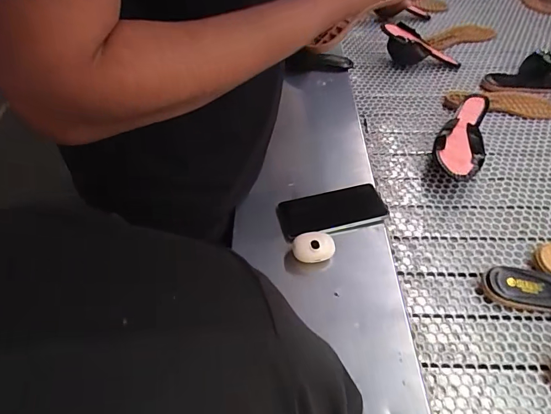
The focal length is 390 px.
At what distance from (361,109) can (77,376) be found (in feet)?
2.432

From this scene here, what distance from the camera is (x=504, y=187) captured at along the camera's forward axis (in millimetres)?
682

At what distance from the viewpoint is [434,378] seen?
18.97 inches

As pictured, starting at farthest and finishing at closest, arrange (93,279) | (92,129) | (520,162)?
(520,162) → (92,129) → (93,279)

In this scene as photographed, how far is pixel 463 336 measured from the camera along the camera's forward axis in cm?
51.6

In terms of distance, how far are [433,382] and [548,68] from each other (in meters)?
0.767

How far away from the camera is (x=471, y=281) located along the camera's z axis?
56.5 centimetres

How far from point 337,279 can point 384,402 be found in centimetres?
16.2

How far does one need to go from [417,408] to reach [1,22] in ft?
1.647

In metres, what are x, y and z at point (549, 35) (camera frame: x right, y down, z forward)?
(0.730, -0.456, 1.027)

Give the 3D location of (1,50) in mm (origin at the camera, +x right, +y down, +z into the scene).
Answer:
(-181, -103, 250)

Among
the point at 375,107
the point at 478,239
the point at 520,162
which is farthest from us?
the point at 375,107

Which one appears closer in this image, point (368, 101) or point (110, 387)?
point (110, 387)

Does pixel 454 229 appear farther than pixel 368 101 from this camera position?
No

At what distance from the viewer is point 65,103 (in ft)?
0.920

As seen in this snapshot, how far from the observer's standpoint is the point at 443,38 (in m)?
1.002

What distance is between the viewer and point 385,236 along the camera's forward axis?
1.956 ft

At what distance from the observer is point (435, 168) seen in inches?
28.41

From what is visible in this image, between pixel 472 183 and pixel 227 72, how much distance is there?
52.9 centimetres

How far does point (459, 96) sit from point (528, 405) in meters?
0.618

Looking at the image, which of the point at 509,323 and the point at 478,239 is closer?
the point at 509,323

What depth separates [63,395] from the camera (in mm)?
239

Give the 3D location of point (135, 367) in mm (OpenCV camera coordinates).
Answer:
(-87, 99, 240)
